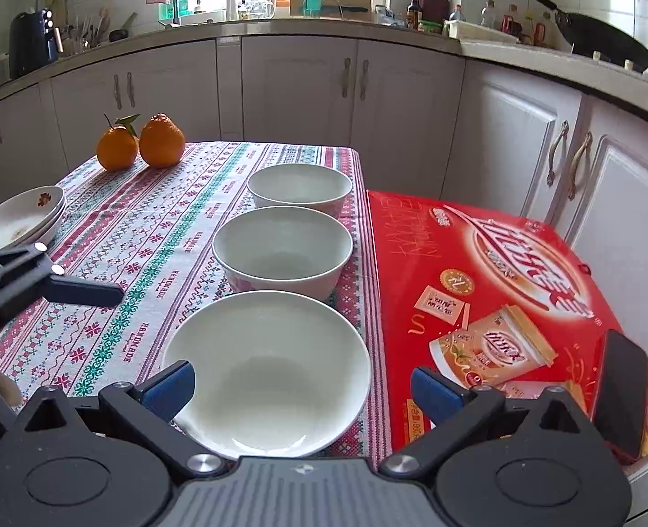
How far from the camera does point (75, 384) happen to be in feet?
0.61

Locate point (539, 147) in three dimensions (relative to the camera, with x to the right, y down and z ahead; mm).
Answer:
(479, -264, 604)

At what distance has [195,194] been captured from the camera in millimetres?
432

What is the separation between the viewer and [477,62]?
84.8 centimetres

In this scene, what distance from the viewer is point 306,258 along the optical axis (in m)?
0.30

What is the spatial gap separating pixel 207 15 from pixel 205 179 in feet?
4.33

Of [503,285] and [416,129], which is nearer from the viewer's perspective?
[503,285]

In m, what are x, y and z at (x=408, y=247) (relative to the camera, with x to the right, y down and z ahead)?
(0.097, -0.019, 0.378)

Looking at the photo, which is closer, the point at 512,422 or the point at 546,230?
the point at 512,422

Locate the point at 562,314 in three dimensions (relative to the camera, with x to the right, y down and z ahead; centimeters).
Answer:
(27.1, 5.1, 30.7)

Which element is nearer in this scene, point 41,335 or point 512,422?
point 512,422

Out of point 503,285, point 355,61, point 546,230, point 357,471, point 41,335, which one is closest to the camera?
point 357,471

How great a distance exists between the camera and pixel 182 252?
0.33 m

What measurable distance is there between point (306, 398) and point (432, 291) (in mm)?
182

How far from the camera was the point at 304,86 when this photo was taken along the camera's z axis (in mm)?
1022

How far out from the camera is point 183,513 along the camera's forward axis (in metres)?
0.04

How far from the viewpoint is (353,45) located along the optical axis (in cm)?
92.9

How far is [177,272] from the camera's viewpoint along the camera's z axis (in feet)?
0.98

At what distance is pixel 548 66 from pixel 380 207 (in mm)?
500

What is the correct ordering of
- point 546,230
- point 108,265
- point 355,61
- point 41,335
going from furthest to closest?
point 355,61, point 546,230, point 108,265, point 41,335

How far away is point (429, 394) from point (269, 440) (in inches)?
4.27

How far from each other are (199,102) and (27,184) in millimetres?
1020

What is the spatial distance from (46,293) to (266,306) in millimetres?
139
